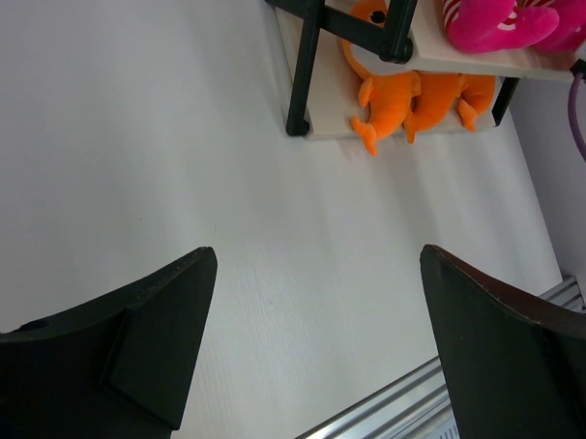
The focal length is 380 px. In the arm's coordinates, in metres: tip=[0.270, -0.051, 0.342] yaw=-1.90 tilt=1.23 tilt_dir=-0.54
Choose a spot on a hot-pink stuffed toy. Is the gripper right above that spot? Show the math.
Hot-pink stuffed toy: pixel (484, 18)
Where the gripper would land: (174, 299)
Gap right in the picture ≈ 0.200 m
Gap up in the picture ≈ 0.243 m
Picture right, in the arm's axes = (cos(yaw), sin(yaw)) = (cos(-1.90), sin(-1.90)) = (-0.323, -0.946)
Picture up, in the arm's axes = (-sin(yaw), cos(yaw)) = (0.946, -0.323)
Move = gap right × picture right + gap up × picture up = 0.200 × (-0.323, -0.946) + 0.243 × (0.946, -0.323) = (0.165, -0.268) m
New position = tip + move = (0.270, -0.051) + (0.165, -0.268) = (0.435, -0.319) m
Distance to move = √(0.165² + (-0.268)²) = 0.315 m
Lined up (within 0.02 m)? 0.315 ≥ 0.02, so no
